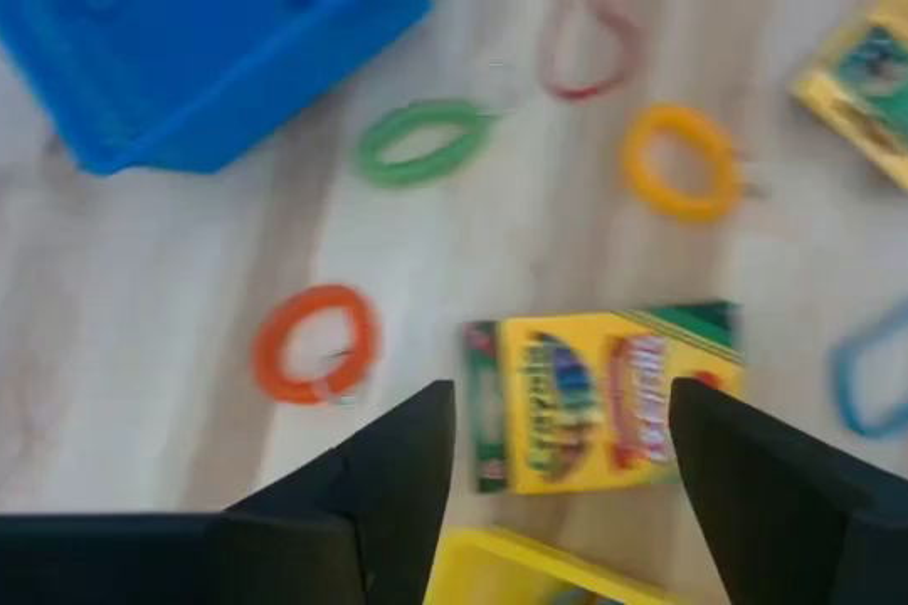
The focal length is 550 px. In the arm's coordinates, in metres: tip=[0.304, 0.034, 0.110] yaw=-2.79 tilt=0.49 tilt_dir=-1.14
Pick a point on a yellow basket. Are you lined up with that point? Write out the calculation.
Yellow basket: pixel (495, 568)
Where the gripper would land: (558, 394)
Gap right in the image ≈ -0.026 m
Gap up in the image ≈ -0.070 m
Image right, in the arm's axes = (cos(yaw), sin(yaw)) = (cos(-2.79), sin(-2.79)) = (-0.939, -0.344)
Image up, in the arm's axes = (-sin(yaw), cos(yaw)) = (0.344, -0.939)
Move = gap right × image right + gap up × image up = -0.026 × (-0.939, -0.344) + (-0.070) × (0.344, -0.939) = (0.000, 0.075) m
Target = tip + move = (0.304, 0.034) + (0.000, 0.075) = (0.304, 0.109) m
Length of the move = √(0.000² + 0.075²) = 0.075 m
Lined up (within 0.02 m)? 0.075 ≥ 0.02, so no
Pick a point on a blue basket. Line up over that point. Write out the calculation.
Blue basket: pixel (170, 78)
Where the gripper would land: (558, 394)
Gap right in the image ≈ -0.172 m
Gap up in the image ≈ 0.141 m
Image right, in the arm's axes = (cos(yaw), sin(yaw)) = (cos(-2.79), sin(-2.79)) = (-0.939, -0.344)
Image up, in the arm's axes = (-sin(yaw), cos(yaw)) = (0.344, -0.939)
Move = gap right × image right + gap up × image up = -0.172 × (-0.939, -0.344) + 0.141 × (0.344, -0.939) = (0.210, -0.073) m
Target = tip + move = (0.304, 0.034) + (0.210, -0.073) = (0.514, -0.039) m
Length of the move = √(0.210² + (-0.073)²) = 0.222 m
Lined up before the move (within 0.02 m)? 0.222 ≥ 0.02, so no
